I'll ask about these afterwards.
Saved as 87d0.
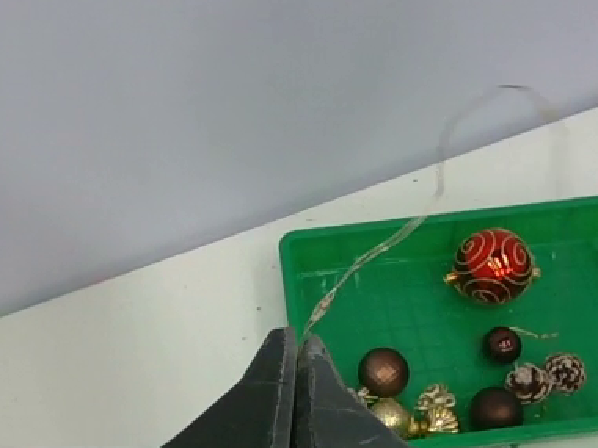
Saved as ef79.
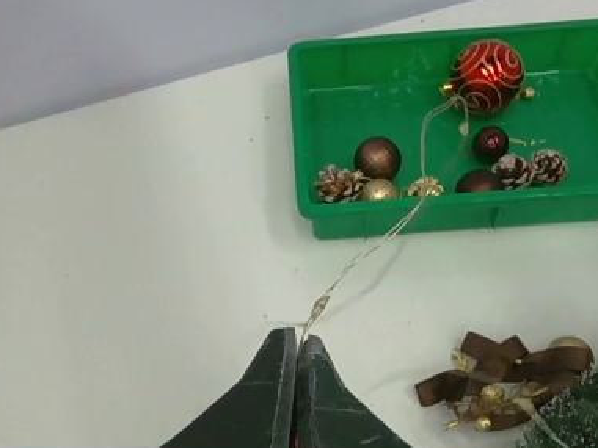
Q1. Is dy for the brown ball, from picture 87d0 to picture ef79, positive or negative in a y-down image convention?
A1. negative

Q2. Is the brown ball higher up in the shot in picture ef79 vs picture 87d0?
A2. yes

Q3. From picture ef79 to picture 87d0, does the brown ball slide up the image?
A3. no

